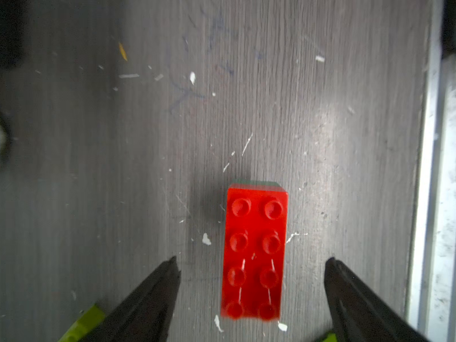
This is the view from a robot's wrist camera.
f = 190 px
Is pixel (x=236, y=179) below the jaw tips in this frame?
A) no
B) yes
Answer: A
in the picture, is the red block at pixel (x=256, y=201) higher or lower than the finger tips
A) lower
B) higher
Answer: B
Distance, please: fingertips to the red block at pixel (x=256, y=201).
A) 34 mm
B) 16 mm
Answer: A
